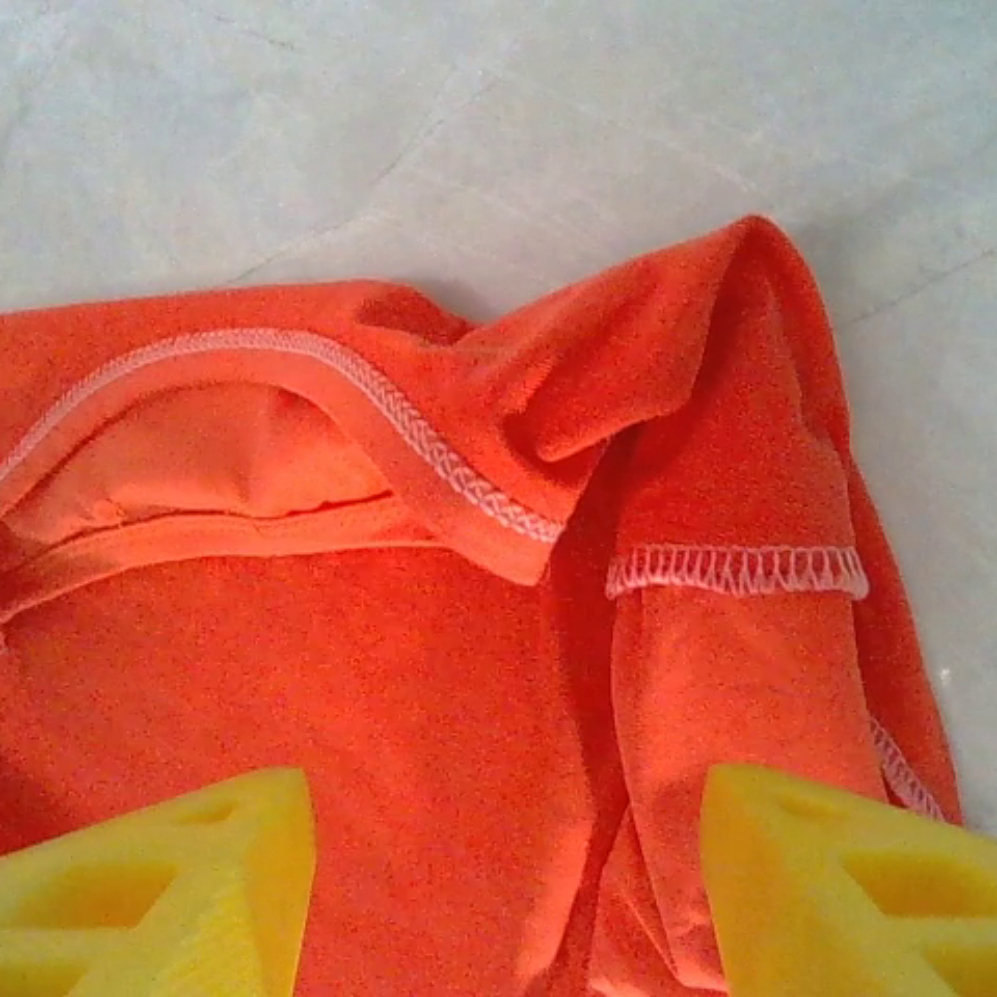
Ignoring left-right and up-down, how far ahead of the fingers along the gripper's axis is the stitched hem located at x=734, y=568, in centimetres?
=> 4.4
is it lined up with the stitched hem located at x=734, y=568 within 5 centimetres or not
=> Yep.
